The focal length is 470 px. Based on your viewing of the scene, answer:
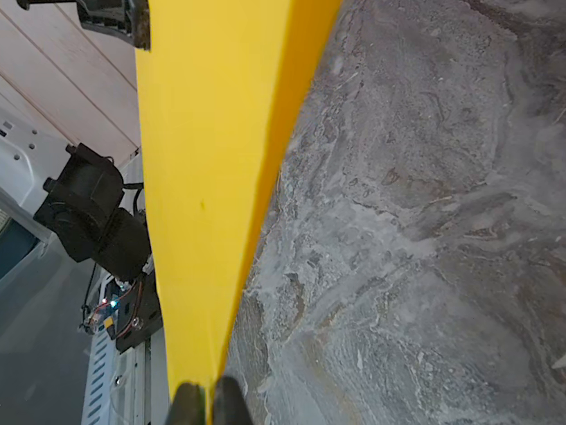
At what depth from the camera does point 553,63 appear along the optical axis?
0.361 m

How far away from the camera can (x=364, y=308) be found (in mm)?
340

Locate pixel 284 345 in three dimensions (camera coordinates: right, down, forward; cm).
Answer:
(-0.3, 8.9, 36.2)

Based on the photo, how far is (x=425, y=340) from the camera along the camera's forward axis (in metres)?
0.304

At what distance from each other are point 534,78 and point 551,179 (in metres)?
0.090

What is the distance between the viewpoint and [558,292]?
0.905 feet

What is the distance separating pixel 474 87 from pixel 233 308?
1.210 ft

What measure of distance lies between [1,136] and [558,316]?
1.402 ft

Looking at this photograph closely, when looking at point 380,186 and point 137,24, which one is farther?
point 380,186

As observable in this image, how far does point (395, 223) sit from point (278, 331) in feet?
0.378

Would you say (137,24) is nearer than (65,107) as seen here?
Yes

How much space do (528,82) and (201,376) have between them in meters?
0.346

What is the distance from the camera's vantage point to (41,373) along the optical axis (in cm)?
55.1

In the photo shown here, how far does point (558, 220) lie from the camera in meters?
0.298

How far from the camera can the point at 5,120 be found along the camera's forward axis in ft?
1.305

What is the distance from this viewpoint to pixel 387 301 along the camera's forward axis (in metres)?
0.332

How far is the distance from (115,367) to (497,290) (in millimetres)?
353

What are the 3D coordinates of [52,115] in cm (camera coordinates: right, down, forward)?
(-39.9, -15.4, 73.6)

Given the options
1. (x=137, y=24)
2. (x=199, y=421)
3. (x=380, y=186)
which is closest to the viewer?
(x=199, y=421)

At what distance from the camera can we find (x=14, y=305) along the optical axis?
731mm

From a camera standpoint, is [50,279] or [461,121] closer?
[461,121]

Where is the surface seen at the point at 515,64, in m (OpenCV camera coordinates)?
(0.176, -0.109, 0.380)

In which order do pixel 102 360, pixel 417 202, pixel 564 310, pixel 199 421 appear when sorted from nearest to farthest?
pixel 199 421 < pixel 564 310 < pixel 417 202 < pixel 102 360
